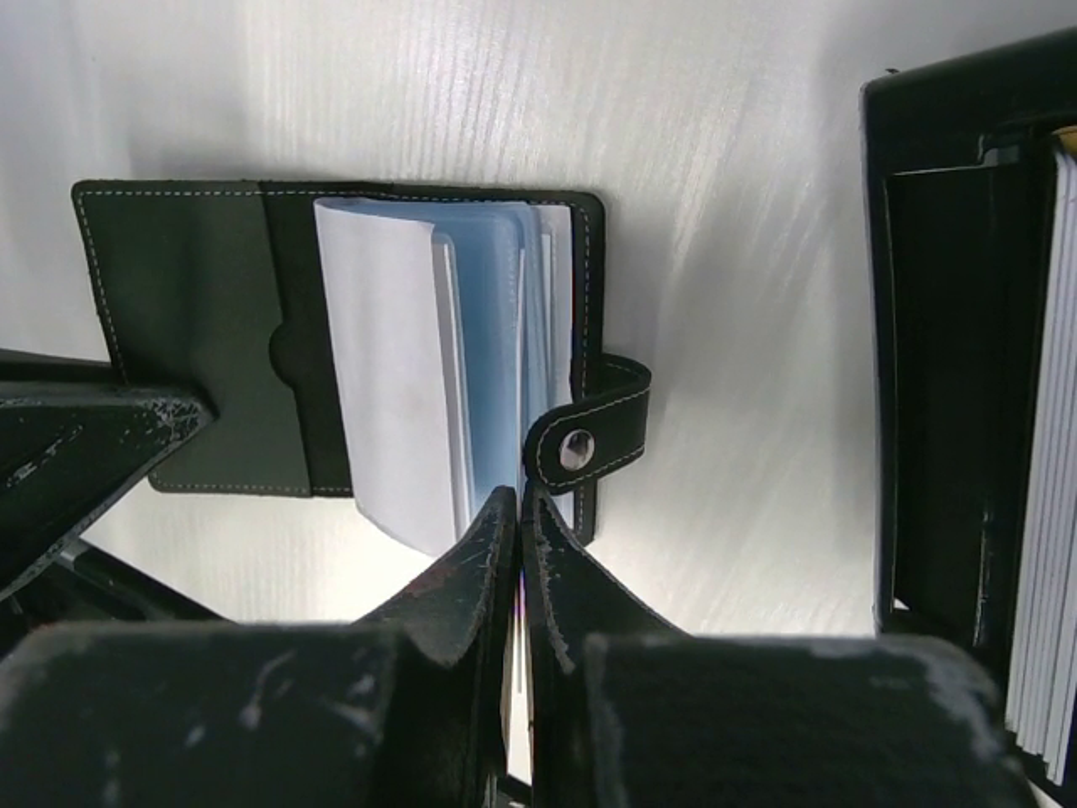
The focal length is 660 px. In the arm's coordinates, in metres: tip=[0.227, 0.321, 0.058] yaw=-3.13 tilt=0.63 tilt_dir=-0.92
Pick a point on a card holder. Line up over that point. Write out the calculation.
Card holder: pixel (207, 281)
Going straight down, the gripper lands at: (587, 425)
Offset right in the image ≈ -0.114 m
Offset up in the image ≈ 0.035 m
Image right, in the arm's axes = (cos(yaw), sin(yaw)) = (cos(-3.13), sin(-3.13)) = (-1.000, -0.012)
Image up, in the arm's axes = (-sin(yaw), cos(yaw)) = (0.012, -1.000)
Move = offset right * image right + offset up * image up = -0.114 * (-1.000, -0.012) + 0.035 * (0.012, -1.000) = (0.114, -0.034) m
Target = tip + move = (0.227, 0.321) + (0.114, -0.034) = (0.341, 0.287) m
Length of the move = sqrt(0.114^2 + (-0.034)^2) = 0.119 m
Lined up before the move (within 0.02 m)? 0.119 >= 0.02, so no
